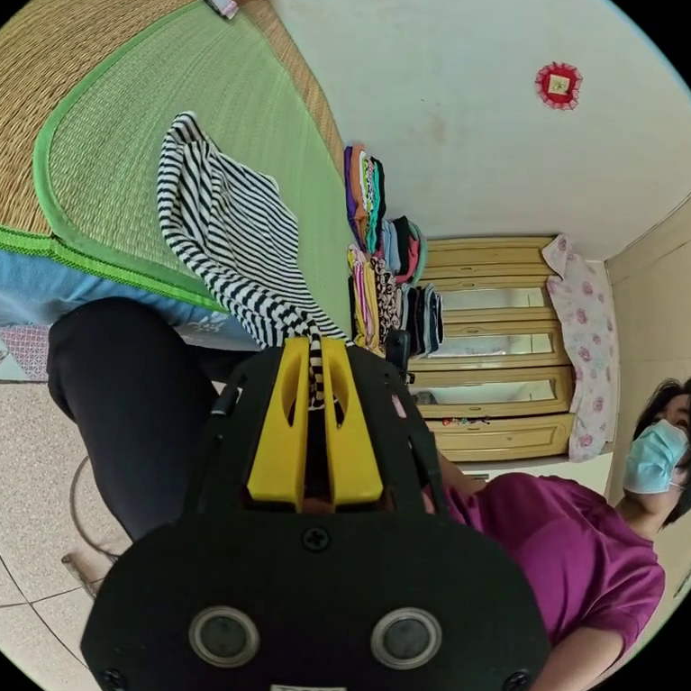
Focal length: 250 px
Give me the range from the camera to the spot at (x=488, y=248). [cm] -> 260.0
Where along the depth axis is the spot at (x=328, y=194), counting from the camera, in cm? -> 109.9
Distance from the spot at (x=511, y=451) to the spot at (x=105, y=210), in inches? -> 130.6
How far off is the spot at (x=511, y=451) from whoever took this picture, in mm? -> 2343
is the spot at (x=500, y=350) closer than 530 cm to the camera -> yes
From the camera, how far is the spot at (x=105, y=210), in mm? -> 184
